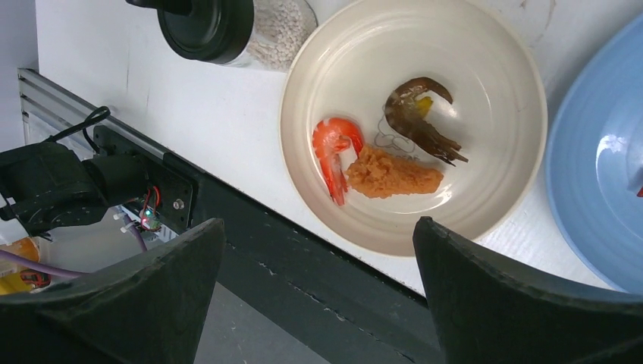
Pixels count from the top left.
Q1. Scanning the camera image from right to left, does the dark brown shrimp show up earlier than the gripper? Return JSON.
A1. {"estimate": "yes"}

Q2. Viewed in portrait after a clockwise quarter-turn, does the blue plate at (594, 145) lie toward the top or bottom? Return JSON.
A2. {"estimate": "bottom"}

